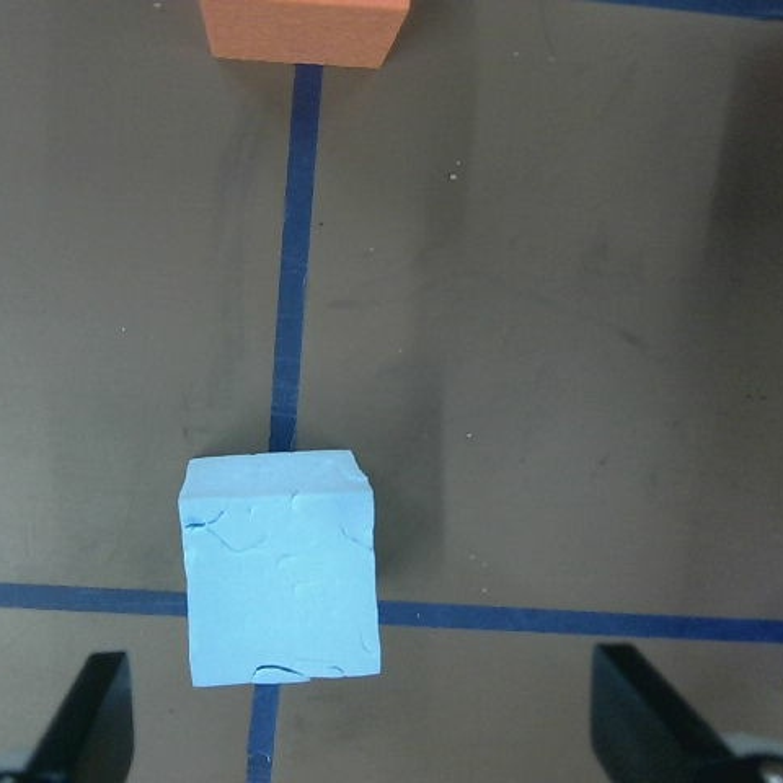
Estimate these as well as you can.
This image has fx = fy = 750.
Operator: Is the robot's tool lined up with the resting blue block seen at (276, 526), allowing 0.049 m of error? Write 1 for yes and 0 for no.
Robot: 1
